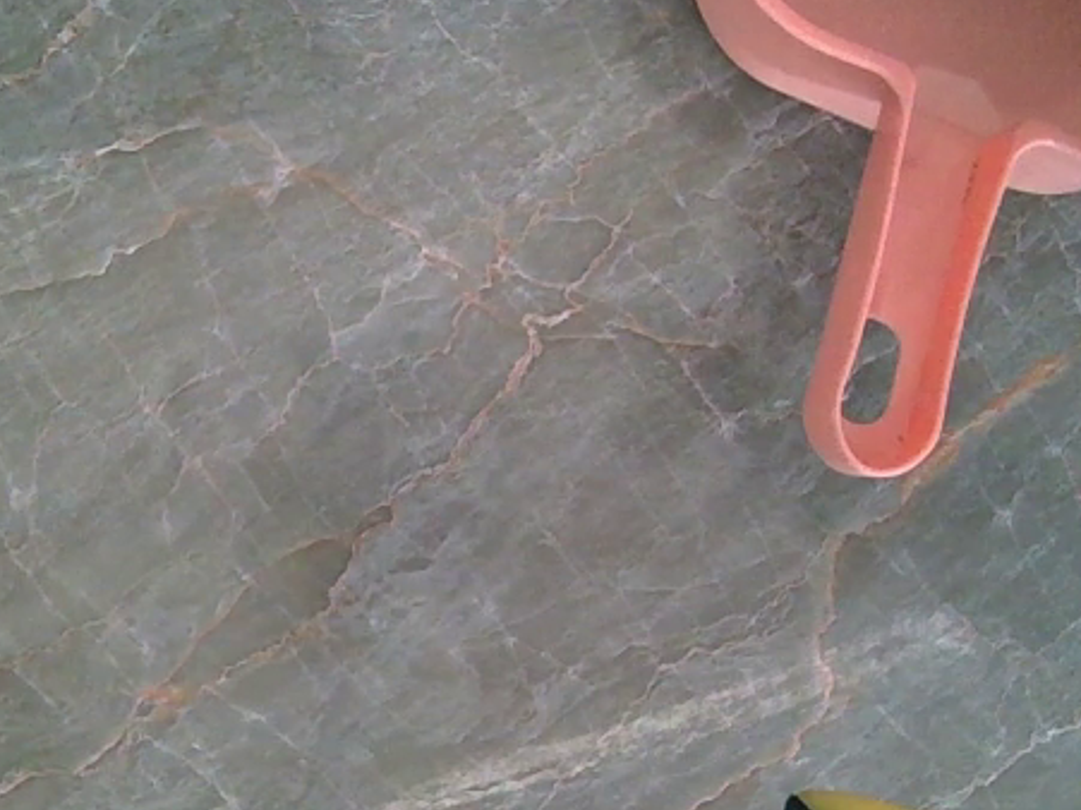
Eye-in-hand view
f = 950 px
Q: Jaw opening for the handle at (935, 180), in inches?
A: 1 in
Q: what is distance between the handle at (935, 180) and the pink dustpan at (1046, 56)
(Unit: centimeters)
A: 7 cm
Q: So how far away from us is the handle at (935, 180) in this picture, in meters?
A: 0.19 m
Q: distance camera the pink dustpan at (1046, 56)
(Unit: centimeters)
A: 22 cm
